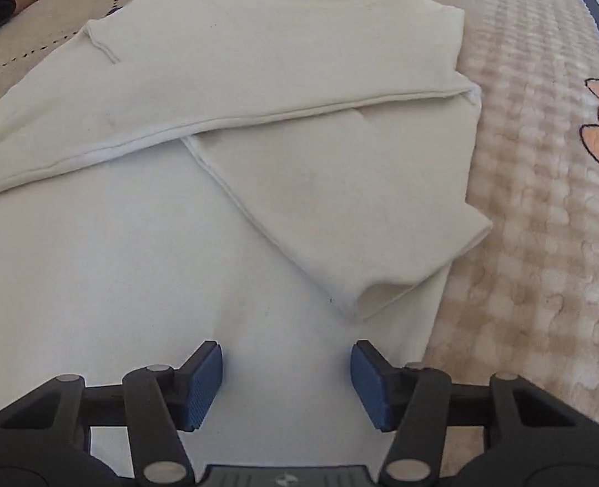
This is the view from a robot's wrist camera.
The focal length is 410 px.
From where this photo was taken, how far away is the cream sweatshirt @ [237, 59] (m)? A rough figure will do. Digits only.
0.26
